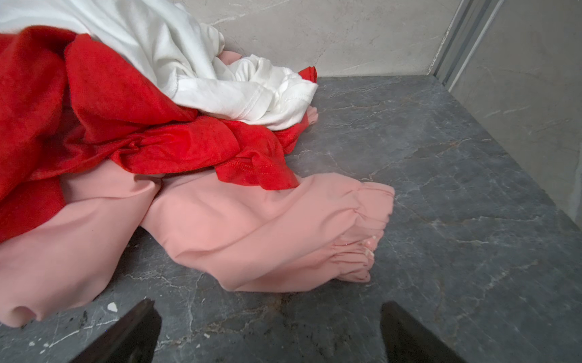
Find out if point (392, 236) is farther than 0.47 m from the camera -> No.
